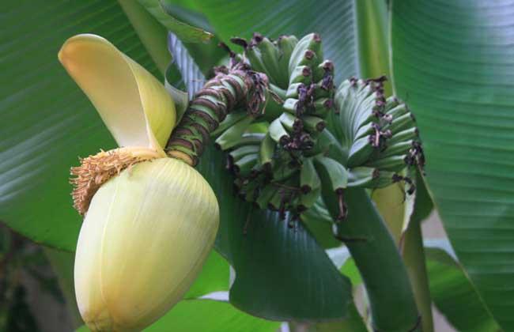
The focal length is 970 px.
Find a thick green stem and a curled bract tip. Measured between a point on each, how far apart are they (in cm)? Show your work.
Thick green stem: at (209, 112), depth: about 83.9 cm
Curled bract tip: at (119, 91), depth: about 80.3 cm
Difference in the image plane: about 7.4 cm
Depth difference = 83.9 - 80.3 = 3.6 cm
Total distance = sqrt(difference in the image plane^2 + depth difference^2) = sqrt(7.4^2 + 3.6^2) = 8.2 cm
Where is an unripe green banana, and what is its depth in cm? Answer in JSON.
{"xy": [333, 185], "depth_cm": 96.1}
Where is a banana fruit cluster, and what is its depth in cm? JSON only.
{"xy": [306, 136], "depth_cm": 91.8}
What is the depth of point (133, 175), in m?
0.740
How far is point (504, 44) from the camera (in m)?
1.160
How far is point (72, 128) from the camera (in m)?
1.038
